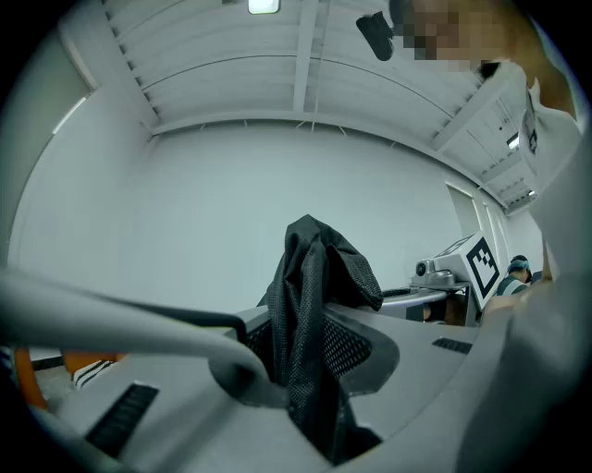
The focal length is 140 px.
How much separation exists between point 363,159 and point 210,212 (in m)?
1.500

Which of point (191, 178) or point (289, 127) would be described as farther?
point (289, 127)

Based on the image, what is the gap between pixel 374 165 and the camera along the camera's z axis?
1245 millimetres

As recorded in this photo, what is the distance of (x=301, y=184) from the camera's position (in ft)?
3.625

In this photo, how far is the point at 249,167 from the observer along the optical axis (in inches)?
43.48

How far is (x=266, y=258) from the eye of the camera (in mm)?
916

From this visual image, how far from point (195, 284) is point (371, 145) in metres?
2.127

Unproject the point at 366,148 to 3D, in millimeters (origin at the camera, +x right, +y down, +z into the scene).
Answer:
(767, -963, 1297)

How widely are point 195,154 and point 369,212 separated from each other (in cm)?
175.7

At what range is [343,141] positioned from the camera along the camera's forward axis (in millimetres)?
1284

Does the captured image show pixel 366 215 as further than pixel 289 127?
No

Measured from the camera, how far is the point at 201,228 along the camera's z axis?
0.930m

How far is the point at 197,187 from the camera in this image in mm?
1016

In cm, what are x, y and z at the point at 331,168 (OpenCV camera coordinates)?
(31.4, -61.0, 117.8)

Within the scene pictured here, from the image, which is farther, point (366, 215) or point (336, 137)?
point (336, 137)

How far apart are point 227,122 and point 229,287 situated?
68.85 inches

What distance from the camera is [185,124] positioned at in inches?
41.08
